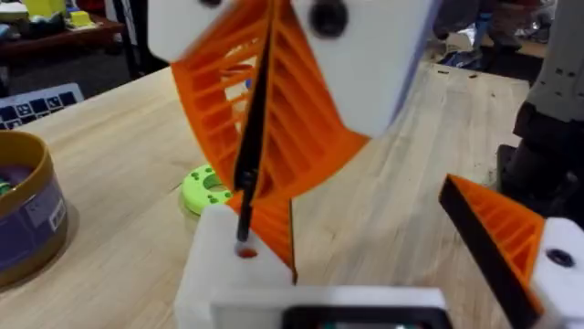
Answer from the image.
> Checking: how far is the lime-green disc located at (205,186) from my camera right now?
The lime-green disc located at (205,186) is at a depth of 42.1 centimeters.
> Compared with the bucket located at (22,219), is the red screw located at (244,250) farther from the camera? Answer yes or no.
No.
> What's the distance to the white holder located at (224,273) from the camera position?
The estimated depth of the white holder located at (224,273) from the camera is 11.2 centimeters.
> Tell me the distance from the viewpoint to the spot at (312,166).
The distance from the camera to the spot at (312,166) comes out to 13.5 centimeters.
